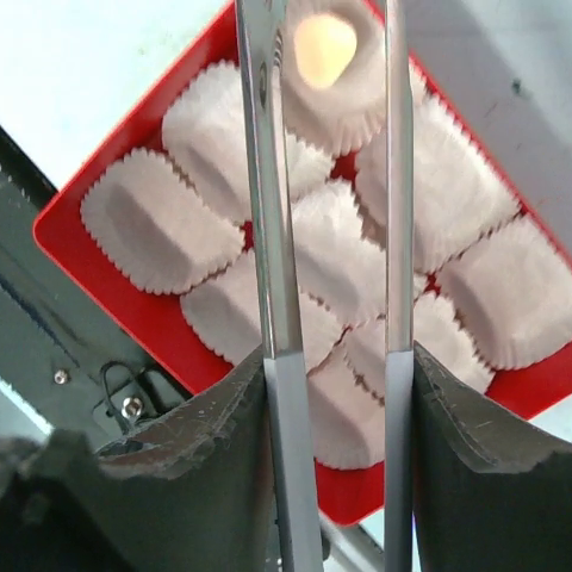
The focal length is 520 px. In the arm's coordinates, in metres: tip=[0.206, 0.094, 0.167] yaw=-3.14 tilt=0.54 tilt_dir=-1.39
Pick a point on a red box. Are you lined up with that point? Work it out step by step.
Red box: at (528, 390)
Spot straight below the gripper: (369, 230)
Offset right in the picture ≈ 0.092 m
Offset up in the picture ≈ -0.088 m
Picture right, in the arm's axes = (cos(yaw), sin(yaw)) = (cos(-3.14), sin(-3.14)) = (-1.000, -0.002)
Picture up, in the arm's axes = (-sin(yaw), cos(yaw)) = (0.002, -1.000)
Move = offset right · picture right + offset up · picture up = 0.092 · (-1.000, -0.002) + (-0.088) · (0.002, -1.000) = (-0.092, 0.088) m
New position = tip + move = (0.206, 0.094) + (-0.092, 0.088) = (0.114, 0.182) m
Distance to move = √((-0.092)² + 0.088²) = 0.127 m
Lined up (within 0.02 m)? 0.127 ≥ 0.02, so no
